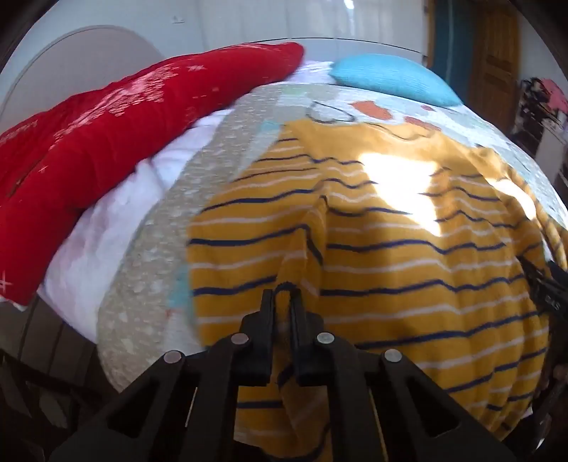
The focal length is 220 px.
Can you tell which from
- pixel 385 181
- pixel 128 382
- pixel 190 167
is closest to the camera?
pixel 128 382

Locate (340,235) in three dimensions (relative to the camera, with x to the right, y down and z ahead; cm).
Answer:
(4.9, -0.2, 17.7)

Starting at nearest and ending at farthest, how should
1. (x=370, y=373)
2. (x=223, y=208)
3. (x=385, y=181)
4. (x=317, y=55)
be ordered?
1. (x=370, y=373)
2. (x=223, y=208)
3. (x=385, y=181)
4. (x=317, y=55)

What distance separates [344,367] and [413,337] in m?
0.09

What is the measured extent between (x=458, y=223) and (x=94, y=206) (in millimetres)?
501

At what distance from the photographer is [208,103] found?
1.340ft

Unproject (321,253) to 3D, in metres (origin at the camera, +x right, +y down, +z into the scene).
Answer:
(0.028, 0.012, 0.156)

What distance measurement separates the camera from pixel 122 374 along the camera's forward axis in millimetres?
114

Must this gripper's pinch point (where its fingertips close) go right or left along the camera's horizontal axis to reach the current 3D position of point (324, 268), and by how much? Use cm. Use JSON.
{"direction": "right", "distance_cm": 3.2}

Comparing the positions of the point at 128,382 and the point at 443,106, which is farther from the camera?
the point at 443,106

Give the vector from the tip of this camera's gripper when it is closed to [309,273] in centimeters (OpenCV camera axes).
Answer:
(1.8, -1.2, 0.5)

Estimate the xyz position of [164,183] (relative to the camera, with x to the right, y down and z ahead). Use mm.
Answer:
(-170, -79, 279)

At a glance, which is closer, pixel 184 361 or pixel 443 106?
pixel 184 361

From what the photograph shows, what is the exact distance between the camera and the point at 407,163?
0.25 m

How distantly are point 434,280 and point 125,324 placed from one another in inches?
9.83

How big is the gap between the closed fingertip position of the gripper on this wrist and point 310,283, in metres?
0.02

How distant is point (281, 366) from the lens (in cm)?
9.7

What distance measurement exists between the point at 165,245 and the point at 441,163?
0.36 m

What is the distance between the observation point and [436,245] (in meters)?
0.16

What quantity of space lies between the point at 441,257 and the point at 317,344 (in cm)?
14.8

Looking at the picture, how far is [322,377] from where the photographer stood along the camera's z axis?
65 mm

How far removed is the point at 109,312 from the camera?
0.15m

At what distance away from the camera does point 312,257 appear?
145 millimetres

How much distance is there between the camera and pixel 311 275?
0.14m

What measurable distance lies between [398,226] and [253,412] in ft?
0.59

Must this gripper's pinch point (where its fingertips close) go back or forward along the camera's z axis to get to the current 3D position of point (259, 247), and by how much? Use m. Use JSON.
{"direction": "forward", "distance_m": 0.038}
